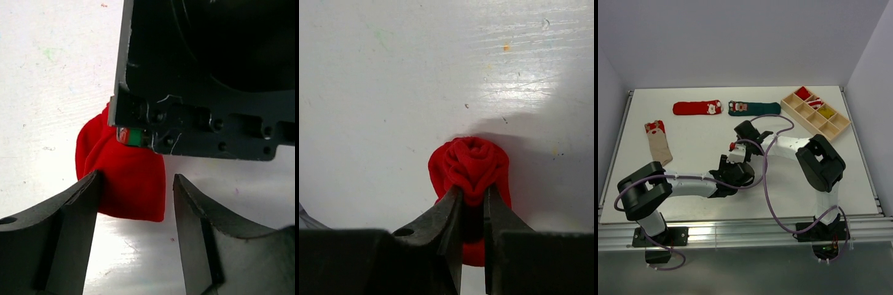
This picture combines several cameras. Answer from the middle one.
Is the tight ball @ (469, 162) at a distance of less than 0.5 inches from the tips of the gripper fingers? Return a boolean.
False
